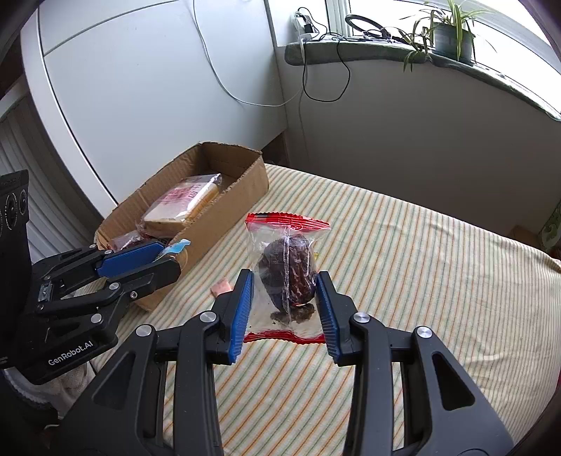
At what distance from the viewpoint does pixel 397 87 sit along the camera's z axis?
1.446 feet

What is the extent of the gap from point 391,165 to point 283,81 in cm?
45.5

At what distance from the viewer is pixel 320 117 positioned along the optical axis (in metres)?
0.643

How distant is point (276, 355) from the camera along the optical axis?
176 mm

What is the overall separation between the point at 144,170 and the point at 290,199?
310mm

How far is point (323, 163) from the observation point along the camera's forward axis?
780mm

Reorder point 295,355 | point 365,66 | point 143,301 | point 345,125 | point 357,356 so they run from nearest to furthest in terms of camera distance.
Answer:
point 357,356 → point 295,355 → point 143,301 → point 365,66 → point 345,125

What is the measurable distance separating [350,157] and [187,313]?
26.40 inches

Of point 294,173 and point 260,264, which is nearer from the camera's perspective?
point 260,264

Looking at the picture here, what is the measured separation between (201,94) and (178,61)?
0.107 m

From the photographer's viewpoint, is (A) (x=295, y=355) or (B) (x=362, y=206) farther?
(B) (x=362, y=206)

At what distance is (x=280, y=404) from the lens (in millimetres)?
142

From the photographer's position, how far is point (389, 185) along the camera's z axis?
674 millimetres

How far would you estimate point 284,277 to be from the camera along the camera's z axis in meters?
0.105

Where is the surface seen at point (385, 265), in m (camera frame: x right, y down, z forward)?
(0.117, 0.049, 0.220)

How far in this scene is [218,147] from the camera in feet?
1.146

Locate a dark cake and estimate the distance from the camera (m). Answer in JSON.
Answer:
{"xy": [288, 270], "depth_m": 0.106}

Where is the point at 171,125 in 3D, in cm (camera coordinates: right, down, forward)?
(-23.6, -20.6, 39.0)
